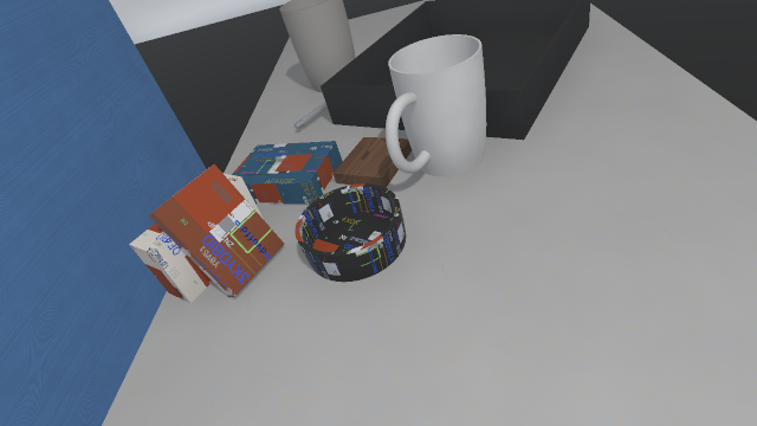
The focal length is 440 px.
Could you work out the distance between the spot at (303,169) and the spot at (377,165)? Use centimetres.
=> 7.1
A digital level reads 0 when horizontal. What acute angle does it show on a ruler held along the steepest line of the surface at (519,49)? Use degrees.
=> 0
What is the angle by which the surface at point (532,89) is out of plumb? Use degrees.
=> 1
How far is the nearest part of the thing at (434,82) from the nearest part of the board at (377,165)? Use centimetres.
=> 1.0
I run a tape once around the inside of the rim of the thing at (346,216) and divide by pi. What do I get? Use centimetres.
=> 7.7
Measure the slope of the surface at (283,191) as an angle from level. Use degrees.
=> 90
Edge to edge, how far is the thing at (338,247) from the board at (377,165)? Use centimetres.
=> 3.1
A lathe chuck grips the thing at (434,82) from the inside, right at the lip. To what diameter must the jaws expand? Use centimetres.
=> 7.3
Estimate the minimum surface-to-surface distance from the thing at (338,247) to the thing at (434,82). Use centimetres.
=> 2.0
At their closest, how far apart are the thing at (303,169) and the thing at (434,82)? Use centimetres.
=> 7.9
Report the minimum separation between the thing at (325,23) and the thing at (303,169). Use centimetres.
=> 17.0
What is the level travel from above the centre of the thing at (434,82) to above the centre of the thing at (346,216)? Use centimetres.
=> 13.4
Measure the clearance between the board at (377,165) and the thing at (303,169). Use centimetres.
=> 0.7
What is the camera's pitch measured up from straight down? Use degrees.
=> 52
